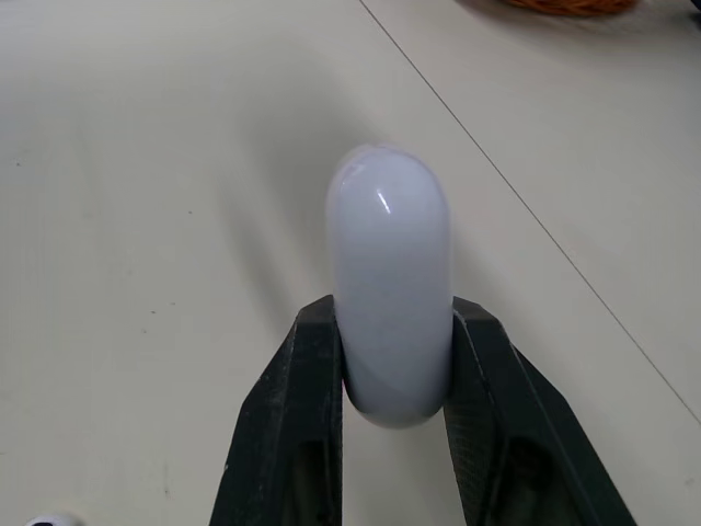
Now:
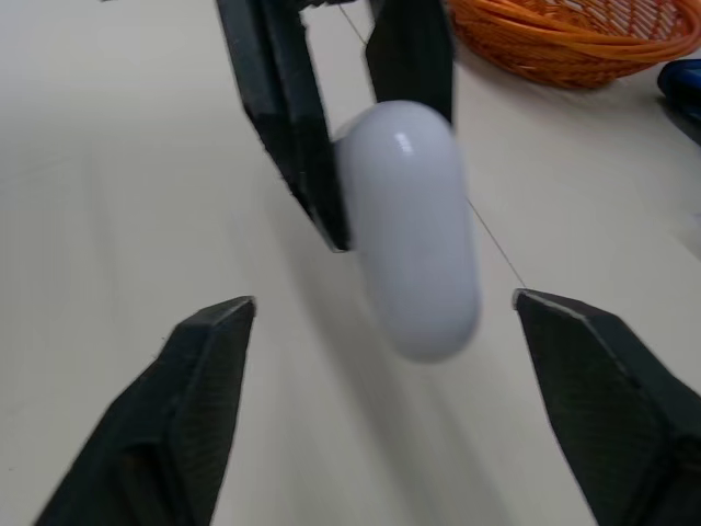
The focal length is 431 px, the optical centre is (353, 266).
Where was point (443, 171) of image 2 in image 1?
moved
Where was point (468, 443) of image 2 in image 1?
hidden
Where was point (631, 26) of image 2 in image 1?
out of view
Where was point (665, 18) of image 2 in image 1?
out of view
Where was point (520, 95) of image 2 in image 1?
[531, 30]
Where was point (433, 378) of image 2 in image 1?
hidden
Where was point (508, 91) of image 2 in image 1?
[517, 26]
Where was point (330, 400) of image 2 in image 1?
hidden
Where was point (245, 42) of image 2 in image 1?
moved
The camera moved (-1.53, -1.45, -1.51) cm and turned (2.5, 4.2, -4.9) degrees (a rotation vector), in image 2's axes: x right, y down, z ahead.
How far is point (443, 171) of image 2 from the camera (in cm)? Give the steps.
In image 1: it moved, so can't triangulate
Depth by eye ≈ 8.0 cm
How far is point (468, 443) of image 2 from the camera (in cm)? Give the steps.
In image 1: hidden, so can't triangulate
Depth by eye ≈ 20.7 cm
